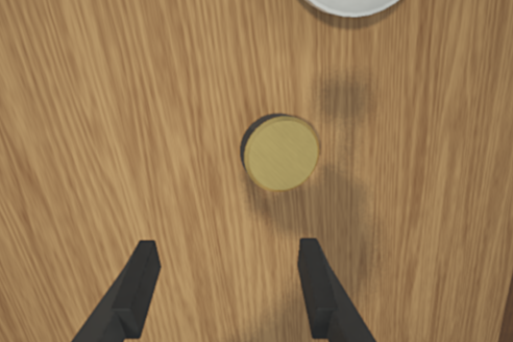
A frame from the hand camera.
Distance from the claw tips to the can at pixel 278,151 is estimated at 18.1 cm.
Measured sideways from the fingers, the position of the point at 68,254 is 19.2 cm left.
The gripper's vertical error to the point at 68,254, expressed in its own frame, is 14.8 cm down.
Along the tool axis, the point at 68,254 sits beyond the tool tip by 13.1 cm.
